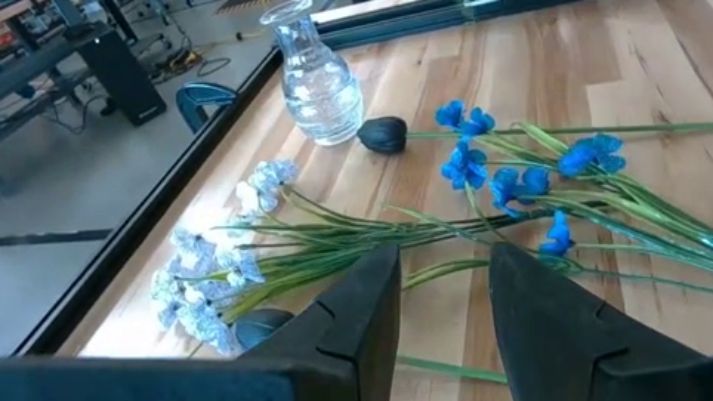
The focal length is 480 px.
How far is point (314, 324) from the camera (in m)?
0.067
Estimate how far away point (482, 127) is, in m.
0.400
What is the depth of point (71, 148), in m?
3.221
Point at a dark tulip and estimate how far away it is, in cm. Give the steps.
Position in the image: (380, 133)
Edge pixels: (357, 136), (406, 136)
Size in pixels = 406 - 357 = 49 px
True size ~ 4.6 cm
Depth = focal length * true size / size in pixels = 480 * 4.6 / 49 = 45.1 cm
